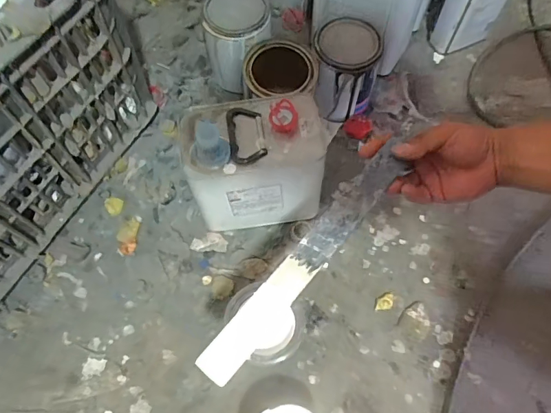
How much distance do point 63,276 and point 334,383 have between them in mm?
403

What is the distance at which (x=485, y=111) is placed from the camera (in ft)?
2.536

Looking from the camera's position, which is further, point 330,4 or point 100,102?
point 330,4

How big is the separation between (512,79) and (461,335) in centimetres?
49.1

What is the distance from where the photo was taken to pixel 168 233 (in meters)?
0.642

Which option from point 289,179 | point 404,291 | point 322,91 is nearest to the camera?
point 289,179

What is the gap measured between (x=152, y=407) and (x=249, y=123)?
0.382m

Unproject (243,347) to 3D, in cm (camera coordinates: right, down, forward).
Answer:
(-2.8, 12.4, 38.4)

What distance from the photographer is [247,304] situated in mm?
401

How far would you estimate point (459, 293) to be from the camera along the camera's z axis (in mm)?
611

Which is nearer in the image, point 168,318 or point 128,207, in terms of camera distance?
point 168,318

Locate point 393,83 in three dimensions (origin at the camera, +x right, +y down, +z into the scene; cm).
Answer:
(21.4, -22.2, 78.3)

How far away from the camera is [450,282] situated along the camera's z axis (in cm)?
62.1

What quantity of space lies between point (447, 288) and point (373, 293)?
4.26 inches

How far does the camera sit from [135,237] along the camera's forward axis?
637 millimetres

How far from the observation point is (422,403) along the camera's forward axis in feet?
1.808

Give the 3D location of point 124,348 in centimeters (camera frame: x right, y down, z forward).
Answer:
(-20.2, 18.9, 58.6)

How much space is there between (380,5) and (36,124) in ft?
1.691

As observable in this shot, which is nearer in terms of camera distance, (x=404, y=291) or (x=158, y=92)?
(x=404, y=291)

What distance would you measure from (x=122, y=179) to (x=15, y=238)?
0.170 m

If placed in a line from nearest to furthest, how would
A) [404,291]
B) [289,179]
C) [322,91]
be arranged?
[289,179], [404,291], [322,91]

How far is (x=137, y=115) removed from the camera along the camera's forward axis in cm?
68.5

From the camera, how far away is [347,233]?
16.53 inches
